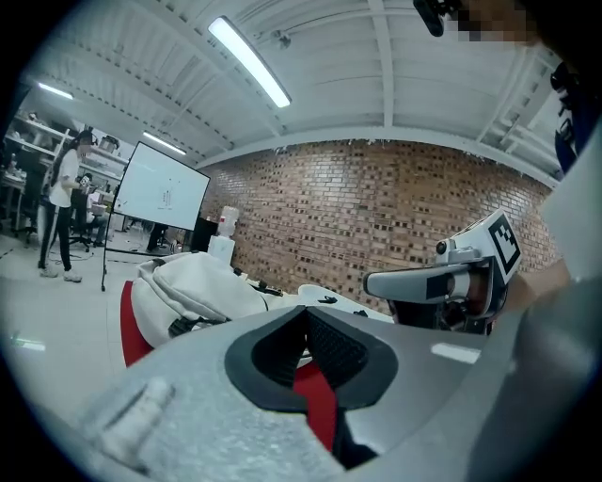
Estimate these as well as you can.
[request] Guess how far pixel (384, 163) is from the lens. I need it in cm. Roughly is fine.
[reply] 134 centimeters
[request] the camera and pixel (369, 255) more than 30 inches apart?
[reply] yes
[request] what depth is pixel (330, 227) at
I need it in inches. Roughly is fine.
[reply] 59 inches
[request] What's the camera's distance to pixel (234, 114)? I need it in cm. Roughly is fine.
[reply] 189 centimeters
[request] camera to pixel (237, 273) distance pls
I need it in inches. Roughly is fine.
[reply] 20 inches
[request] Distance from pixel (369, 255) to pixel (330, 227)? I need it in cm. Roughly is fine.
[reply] 49 centimeters
